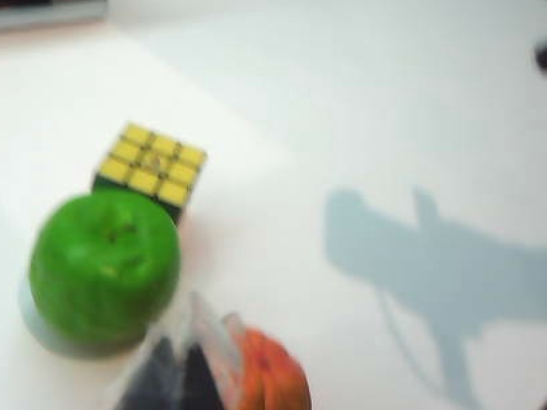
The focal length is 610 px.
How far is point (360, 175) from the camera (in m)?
0.529
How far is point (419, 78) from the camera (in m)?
0.710
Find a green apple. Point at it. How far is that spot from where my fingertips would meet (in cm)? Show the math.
Where the fingertips would meet: pixel (176, 366), depth ~ 9.5 cm
Green apple: pixel (106, 253), depth ~ 30.0 cm
Forward = object depth - fingertip depth = 30.0 - 9.5 = 20.5 cm
Right of the fingertips ~ -5.4 cm
Down from the fingertips ~ 2.7 cm
Total distance = sqrt(forward**2 + right**2 + down**2) = sqrt(20.5**2 + (-5.4)**2 + 2.7**2) = 21.4 cm
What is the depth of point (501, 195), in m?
0.571
